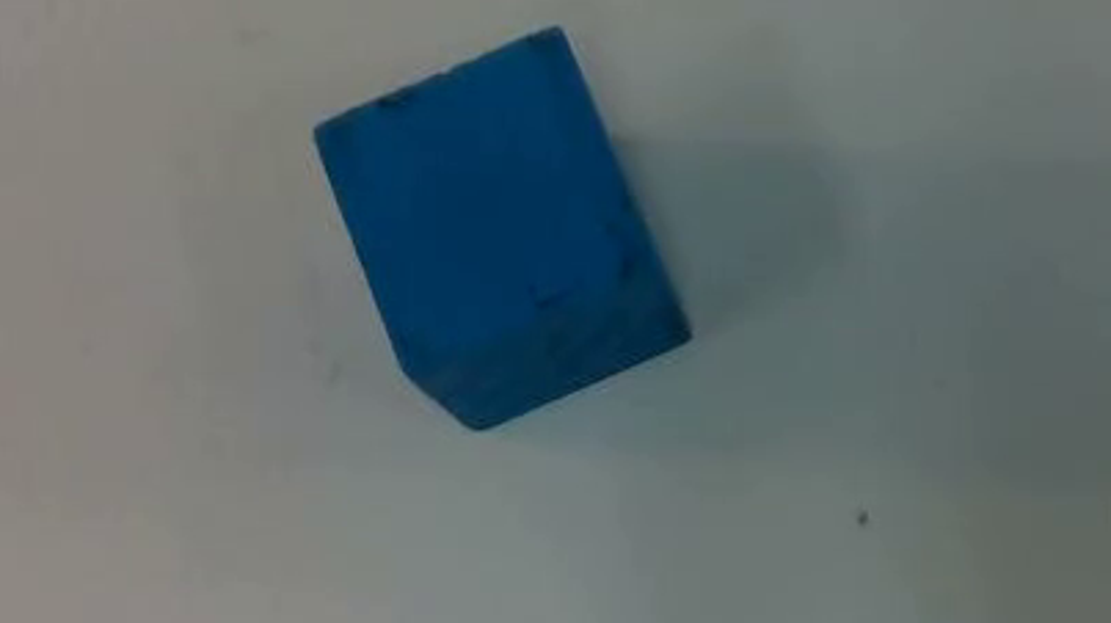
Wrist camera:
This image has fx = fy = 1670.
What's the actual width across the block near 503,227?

4.9 cm, roughly.

